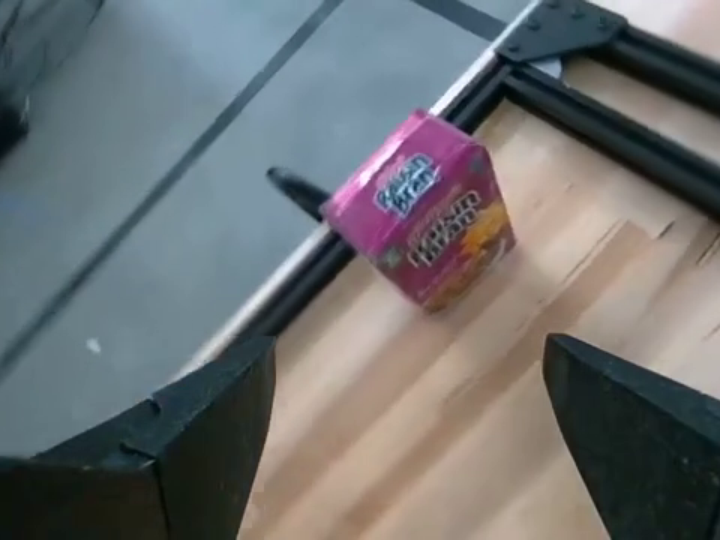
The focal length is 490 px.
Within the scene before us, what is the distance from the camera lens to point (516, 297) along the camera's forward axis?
0.306 metres

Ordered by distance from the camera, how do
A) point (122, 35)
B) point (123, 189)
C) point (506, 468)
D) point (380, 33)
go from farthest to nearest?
point (122, 35), point (123, 189), point (380, 33), point (506, 468)

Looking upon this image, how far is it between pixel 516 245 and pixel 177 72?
2.071 meters

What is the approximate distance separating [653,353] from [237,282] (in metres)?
1.392

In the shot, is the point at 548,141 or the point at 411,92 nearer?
the point at 548,141

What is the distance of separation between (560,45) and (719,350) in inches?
8.53

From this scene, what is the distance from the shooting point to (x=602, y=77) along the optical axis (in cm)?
32.5

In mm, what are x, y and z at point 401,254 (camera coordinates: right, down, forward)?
(20, -7, 230)

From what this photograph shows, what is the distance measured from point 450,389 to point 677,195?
17.9cm

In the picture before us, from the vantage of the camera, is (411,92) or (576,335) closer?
(576,335)

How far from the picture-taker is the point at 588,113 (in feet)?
1.018

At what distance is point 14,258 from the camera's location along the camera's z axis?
2.104 m

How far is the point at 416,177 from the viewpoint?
0.217 metres

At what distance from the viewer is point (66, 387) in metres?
1.719

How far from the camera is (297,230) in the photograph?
4.946 ft

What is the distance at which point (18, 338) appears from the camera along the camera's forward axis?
1.916 metres

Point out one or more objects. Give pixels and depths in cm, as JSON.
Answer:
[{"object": "pink box", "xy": [428, 209], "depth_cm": 22.1}]

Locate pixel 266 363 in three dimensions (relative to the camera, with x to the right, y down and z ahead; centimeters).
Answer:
(-1.8, 1.8, 9.6)
